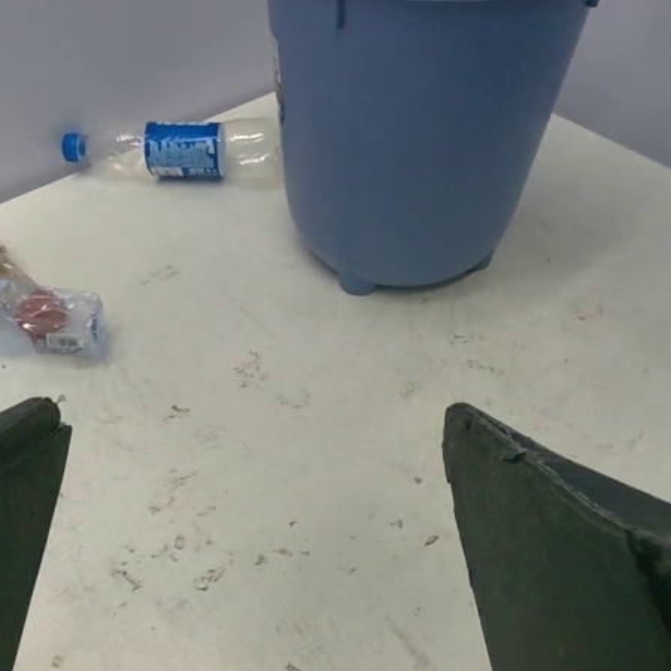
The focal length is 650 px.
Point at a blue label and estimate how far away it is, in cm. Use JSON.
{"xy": [181, 145], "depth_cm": 65.3}
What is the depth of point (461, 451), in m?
0.13
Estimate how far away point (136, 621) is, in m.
0.40
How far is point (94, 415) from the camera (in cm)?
50.0
